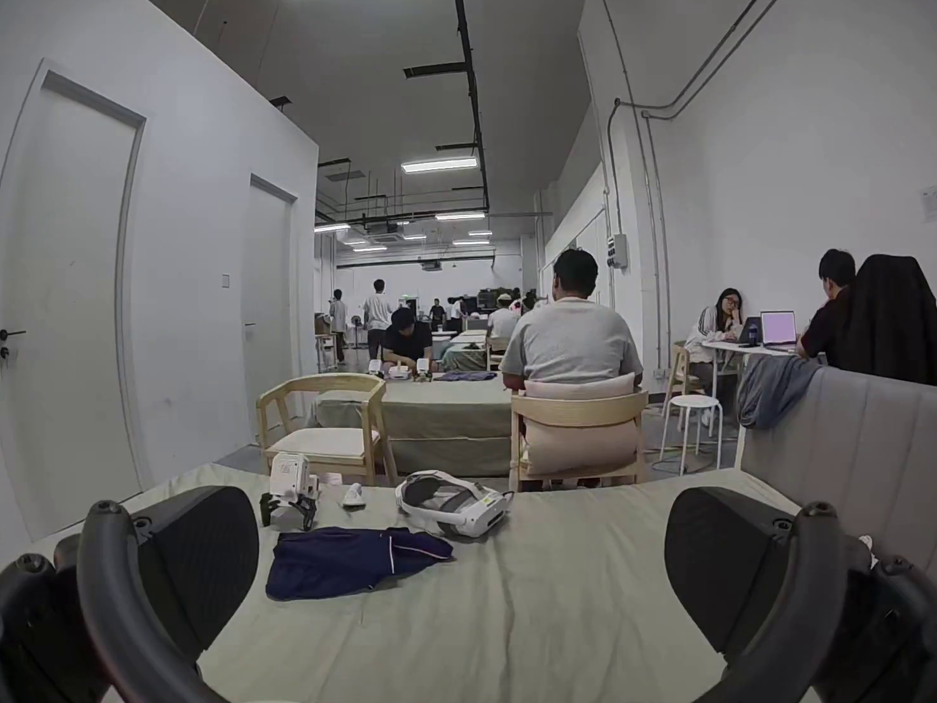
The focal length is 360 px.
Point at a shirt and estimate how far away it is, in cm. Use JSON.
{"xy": [570, 341], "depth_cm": 130.7}
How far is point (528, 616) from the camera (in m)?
0.500
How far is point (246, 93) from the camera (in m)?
2.352
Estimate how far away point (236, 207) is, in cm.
246.0
